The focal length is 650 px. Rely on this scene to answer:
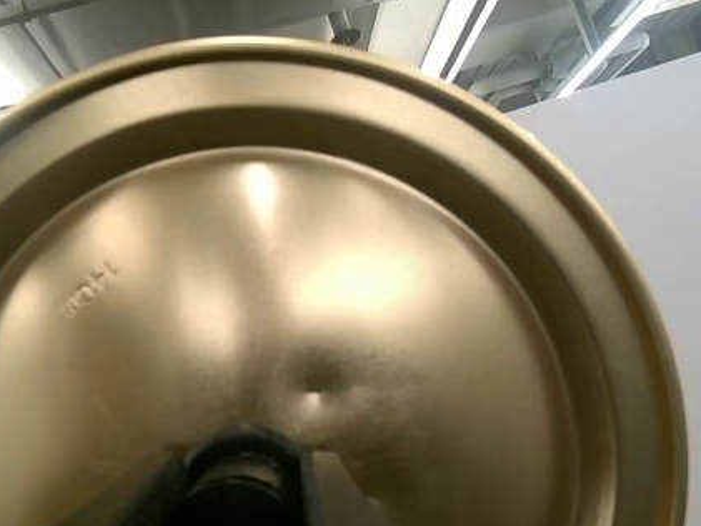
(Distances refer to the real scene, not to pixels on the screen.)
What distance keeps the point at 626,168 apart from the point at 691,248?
2.34 inches

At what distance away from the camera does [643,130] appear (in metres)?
0.398

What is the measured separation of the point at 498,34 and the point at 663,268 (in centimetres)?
196.8

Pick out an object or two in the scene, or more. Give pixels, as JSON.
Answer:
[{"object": "lid", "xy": [272, 270]}]

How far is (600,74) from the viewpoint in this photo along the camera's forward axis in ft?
7.665

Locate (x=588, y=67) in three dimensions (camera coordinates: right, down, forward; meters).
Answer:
(0.791, -0.650, 2.260)

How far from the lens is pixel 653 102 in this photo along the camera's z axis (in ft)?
1.318

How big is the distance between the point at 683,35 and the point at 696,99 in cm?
244.9

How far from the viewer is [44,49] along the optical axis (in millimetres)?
1483

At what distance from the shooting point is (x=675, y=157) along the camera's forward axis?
1.297 ft

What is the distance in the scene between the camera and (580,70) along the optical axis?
229.2cm

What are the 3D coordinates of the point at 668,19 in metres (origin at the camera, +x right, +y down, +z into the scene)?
(1.145, -0.878, 2.469)

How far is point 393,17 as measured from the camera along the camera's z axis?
1865 mm

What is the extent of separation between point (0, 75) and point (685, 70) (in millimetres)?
1546

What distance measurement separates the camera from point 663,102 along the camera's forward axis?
1.319 feet
